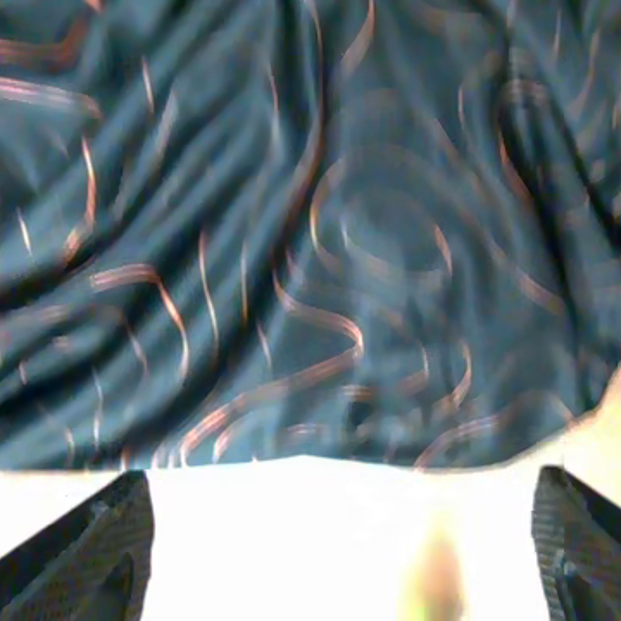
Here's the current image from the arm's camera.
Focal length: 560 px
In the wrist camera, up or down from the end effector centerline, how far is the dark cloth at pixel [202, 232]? 0.5 centimeters up
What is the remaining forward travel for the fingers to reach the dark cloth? 14.8 centimeters
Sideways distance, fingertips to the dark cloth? 5.6 centimeters left
